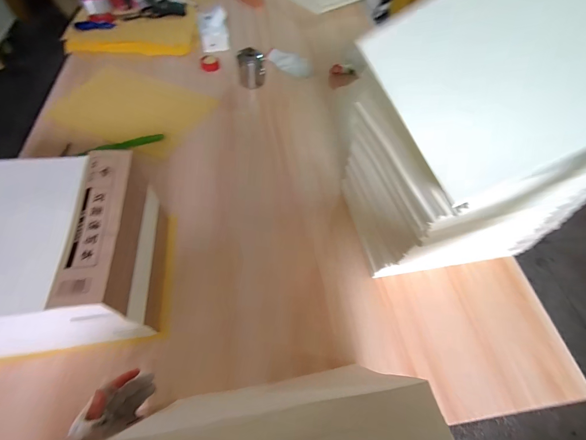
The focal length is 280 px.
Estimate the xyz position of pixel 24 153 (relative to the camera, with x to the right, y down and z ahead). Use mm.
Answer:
(-701, -174, 734)

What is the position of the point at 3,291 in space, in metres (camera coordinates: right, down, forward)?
(-0.668, 0.165, 0.649)

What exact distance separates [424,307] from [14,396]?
2.542 ft

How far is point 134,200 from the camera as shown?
476 millimetres

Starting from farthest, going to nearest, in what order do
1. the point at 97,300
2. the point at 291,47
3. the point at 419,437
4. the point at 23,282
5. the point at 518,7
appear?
the point at 291,47
the point at 23,282
the point at 518,7
the point at 97,300
the point at 419,437

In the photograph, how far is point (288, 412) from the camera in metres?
0.272

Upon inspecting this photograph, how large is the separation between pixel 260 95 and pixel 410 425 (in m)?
0.932

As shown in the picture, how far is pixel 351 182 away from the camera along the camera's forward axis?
66.4 cm

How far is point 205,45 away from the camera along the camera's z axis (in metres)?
1.035

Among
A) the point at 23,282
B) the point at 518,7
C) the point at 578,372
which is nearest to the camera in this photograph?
the point at 518,7

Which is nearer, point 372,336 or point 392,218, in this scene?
point 392,218

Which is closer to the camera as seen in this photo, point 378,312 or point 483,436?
point 378,312

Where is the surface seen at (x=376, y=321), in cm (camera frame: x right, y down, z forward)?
(17.3, 21.0, 58.1)

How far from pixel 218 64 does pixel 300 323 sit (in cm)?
95.7

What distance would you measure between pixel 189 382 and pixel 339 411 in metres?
0.362

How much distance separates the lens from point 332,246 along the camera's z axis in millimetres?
660

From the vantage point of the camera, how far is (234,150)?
811 mm

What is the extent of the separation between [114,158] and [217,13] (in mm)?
833

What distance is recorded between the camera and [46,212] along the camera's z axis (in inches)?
26.30

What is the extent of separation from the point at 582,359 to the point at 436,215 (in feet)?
5.440

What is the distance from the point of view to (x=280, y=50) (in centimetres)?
109.3

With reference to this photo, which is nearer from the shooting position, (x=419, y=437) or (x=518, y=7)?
(x=419, y=437)

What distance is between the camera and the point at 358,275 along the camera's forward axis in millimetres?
625
